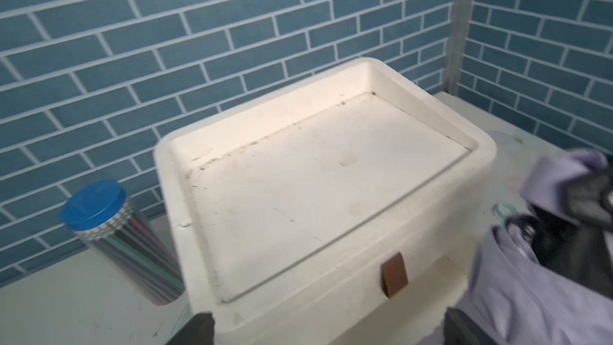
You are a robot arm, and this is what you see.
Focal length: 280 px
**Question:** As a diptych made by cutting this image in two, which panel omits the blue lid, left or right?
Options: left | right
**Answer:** right

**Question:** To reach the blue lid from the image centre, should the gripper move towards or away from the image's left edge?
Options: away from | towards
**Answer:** towards

